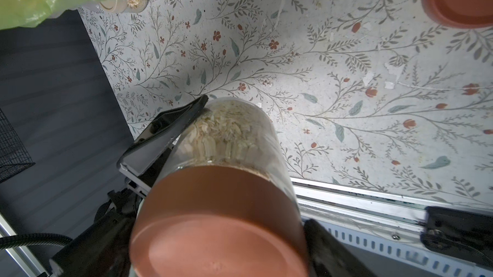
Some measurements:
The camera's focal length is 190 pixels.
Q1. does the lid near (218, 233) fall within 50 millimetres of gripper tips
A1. yes

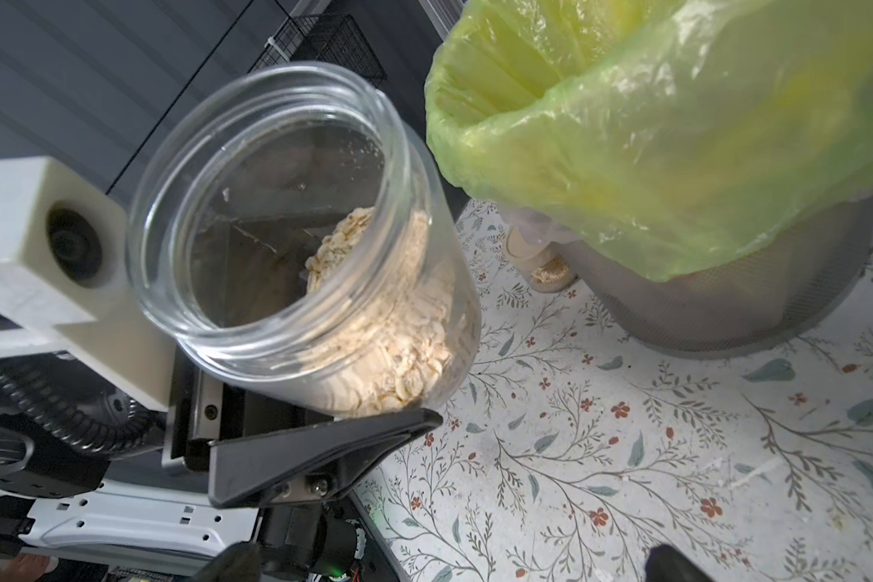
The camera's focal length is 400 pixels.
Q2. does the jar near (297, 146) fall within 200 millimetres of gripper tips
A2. yes

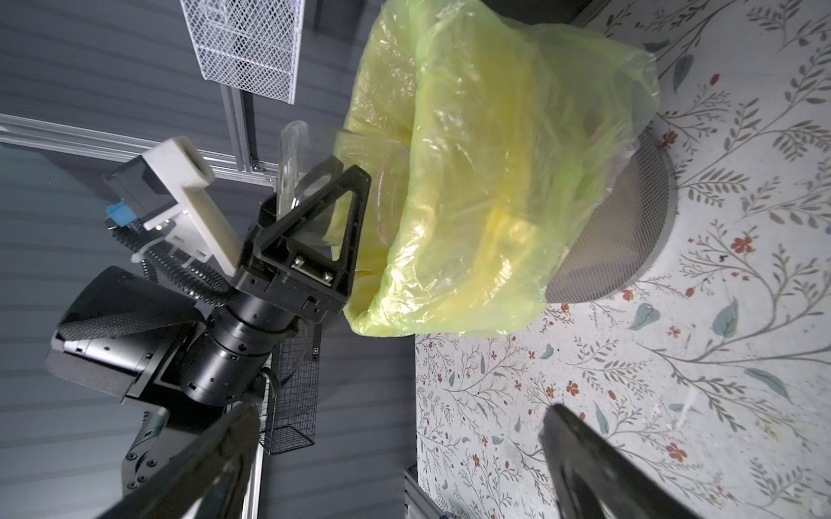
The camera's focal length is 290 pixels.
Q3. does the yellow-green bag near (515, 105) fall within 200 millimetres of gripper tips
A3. yes

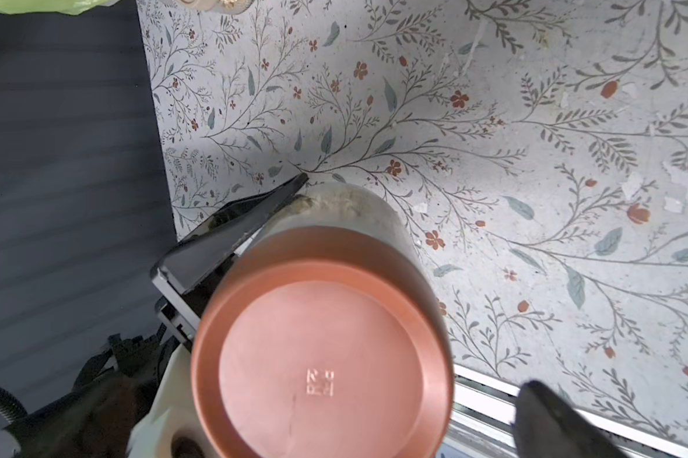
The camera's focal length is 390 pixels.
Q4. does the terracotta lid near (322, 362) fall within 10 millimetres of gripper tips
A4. no

